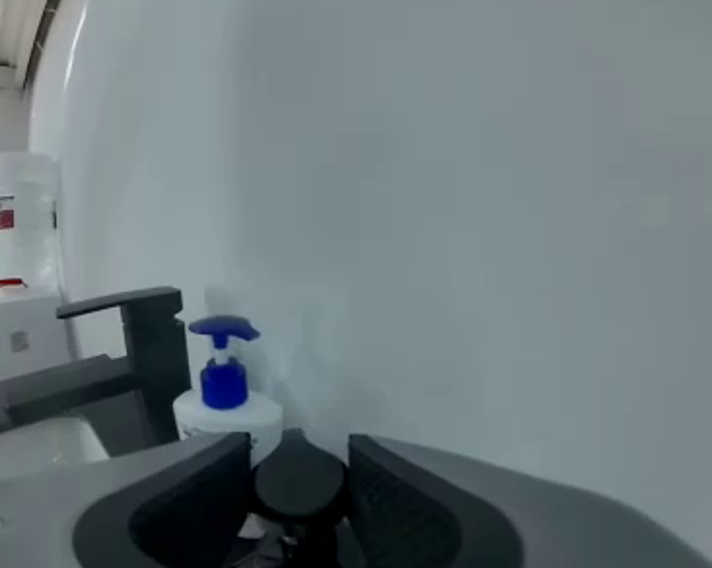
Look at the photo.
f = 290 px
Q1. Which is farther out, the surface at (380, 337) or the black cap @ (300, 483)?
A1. The surface at (380, 337)

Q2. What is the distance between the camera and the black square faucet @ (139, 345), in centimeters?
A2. ~19.0 centimeters

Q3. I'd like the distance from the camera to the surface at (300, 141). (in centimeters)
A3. ~19.5 centimeters

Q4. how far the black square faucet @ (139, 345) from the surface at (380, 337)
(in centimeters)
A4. ~18.6 centimeters

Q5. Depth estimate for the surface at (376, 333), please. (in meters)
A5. ~0.186 meters

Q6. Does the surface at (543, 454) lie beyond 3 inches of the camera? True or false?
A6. True

